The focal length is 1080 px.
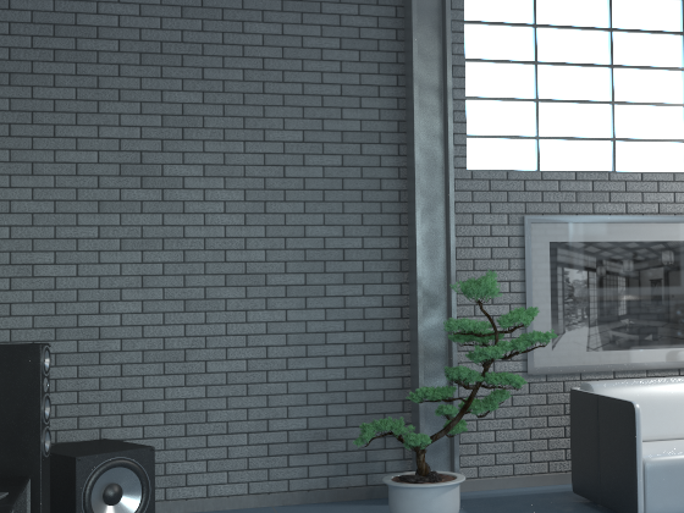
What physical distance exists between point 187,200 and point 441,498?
2.29m

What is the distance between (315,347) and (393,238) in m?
0.82

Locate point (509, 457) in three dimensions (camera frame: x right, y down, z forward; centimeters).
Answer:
(106, 127, 677)

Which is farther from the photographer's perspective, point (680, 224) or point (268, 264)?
point (680, 224)

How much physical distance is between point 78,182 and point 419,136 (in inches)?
78.2

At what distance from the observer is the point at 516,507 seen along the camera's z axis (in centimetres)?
617

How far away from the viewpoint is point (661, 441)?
6.05 metres

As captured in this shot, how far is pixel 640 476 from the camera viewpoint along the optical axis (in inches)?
215

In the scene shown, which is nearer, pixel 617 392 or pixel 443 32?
pixel 617 392

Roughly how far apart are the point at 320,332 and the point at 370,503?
1.06 m

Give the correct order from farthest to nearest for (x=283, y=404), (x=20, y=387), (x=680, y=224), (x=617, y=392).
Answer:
1. (x=680, y=224)
2. (x=283, y=404)
3. (x=617, y=392)
4. (x=20, y=387)

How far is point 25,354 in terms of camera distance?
5.14 metres

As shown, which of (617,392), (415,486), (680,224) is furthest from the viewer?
(680,224)

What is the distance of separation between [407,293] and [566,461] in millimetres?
1498

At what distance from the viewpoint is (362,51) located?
6678 millimetres

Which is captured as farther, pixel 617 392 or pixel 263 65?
pixel 263 65

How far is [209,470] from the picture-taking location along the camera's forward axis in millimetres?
6426

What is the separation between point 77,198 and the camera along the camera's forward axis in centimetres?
634

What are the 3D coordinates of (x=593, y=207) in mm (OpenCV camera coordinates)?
(1631, -322, 6928)

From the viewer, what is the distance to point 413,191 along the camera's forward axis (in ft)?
21.2

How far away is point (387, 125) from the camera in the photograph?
669 centimetres

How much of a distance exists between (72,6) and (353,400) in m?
2.81

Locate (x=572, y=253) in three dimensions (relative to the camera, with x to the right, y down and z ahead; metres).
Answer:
(1.48, -0.02, 6.87)
